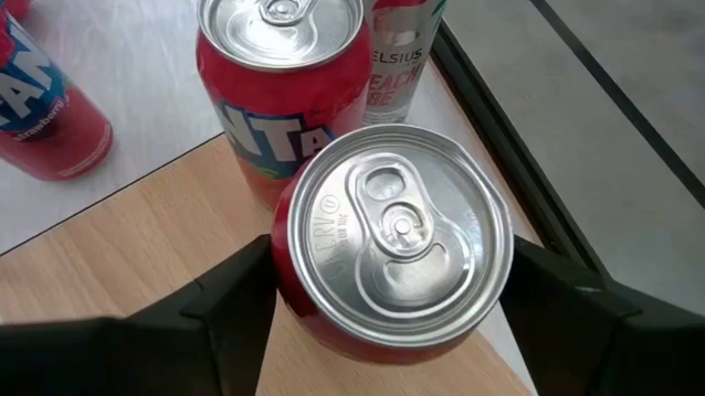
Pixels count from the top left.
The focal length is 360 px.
Question: depth from camera for the red can @ (392, 237)
(Unit: millimetres) Digits only.
Answer: 86

Question: The point at (470, 256) closer than 190 mm to the lens?
Answer: yes

Question: Figure out whether the point at (362, 32) or the point at (494, 19) is nearer the camera.
Answer: point at (362, 32)

Question: I'd like the distance from the camera to the point at (638, 231). (Unit: millimetres) Digits only.
Answer: 1234

